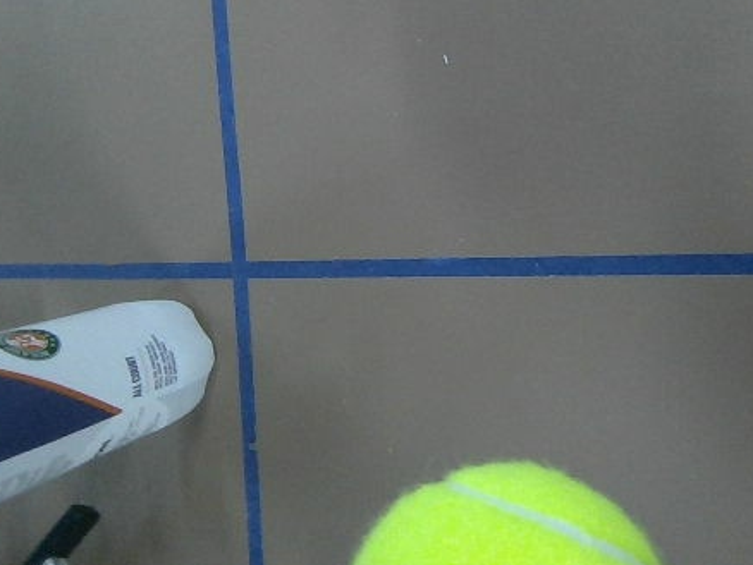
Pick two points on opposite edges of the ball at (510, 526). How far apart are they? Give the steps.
Actual size: about 5.1 cm
Endpoints: (375, 526), (636, 526)
Size in the image = 636 - 375 = 261 px
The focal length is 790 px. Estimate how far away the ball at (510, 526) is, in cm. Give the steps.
Depth = focal length * actual size / size in the image = 790 * 5.1 / 261 = 15.4 cm
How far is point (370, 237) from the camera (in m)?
0.45
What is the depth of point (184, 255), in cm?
49.9
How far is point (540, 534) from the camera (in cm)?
14.1
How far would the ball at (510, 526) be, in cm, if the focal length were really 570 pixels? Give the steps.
Depth = focal length * actual size / size in the image = 570 * 5.1 / 261 = 11.1 cm
